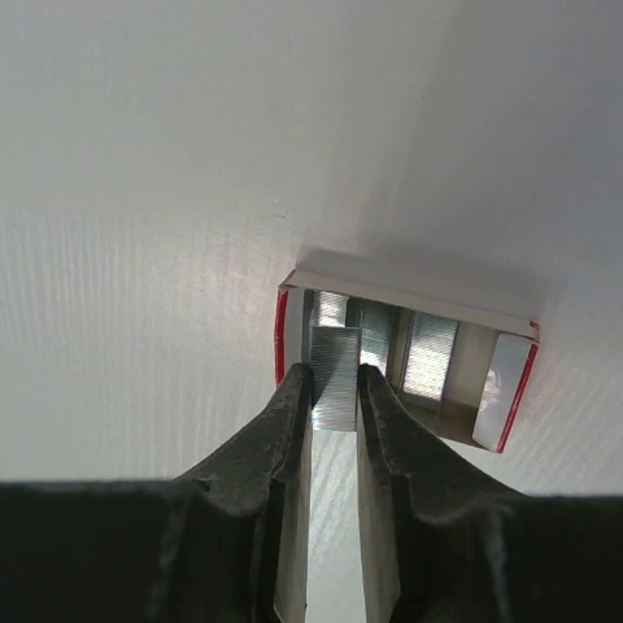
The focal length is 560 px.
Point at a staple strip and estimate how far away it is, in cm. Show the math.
Position in the image: (335, 365)
Edges: (329, 429), (337, 327)
Span in the image = √((337 − 329)² + (429 − 327)²) = 102 px
Real span ≈ 2.6 cm
Depth = focal length × real span / span in the image = 560 × 2.6 / 102 = 14.3 cm
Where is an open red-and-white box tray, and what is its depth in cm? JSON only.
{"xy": [412, 303], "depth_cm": 14.7}
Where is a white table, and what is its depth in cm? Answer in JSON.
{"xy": [47, 195], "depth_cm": 17.4}
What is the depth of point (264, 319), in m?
0.169
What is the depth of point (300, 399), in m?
0.113
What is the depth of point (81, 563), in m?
0.031
